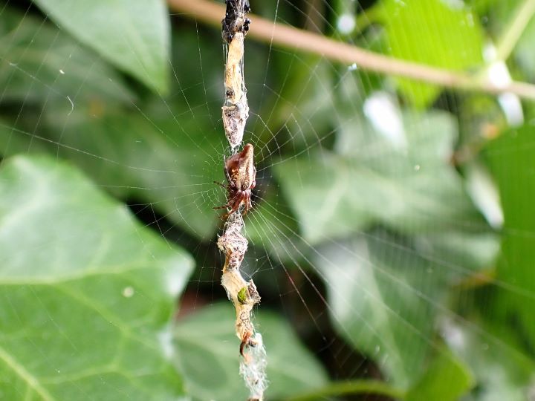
Next, the distance between the brown spider at (x=239, y=180) and the green leaf at (x=379, y=181). (Unit: inches) Format: JSON
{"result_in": 1.3}
Now find how far point (x=275, y=331) is from point (x=524, y=10). (Unit: inches) Format: JSON
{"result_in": 2.3}
Tell me the distance from the camera to the brown spider at (x=239, y=180). (Unit: inches) Format: JSON
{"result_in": 3.4}
From where this photo was taken, how far away is the green leaf at (x=379, y=181)? (Unit: inches) Format: JSON
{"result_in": 4.5}
If you measured from the camera, would point (x=524, y=10) or point (x=114, y=333) be closer? Format: JSON
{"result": "point (x=114, y=333)"}
Does point (x=26, y=330) appear closer to the camera than point (x=275, y=331) in this picture? Format: JSON
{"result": true}
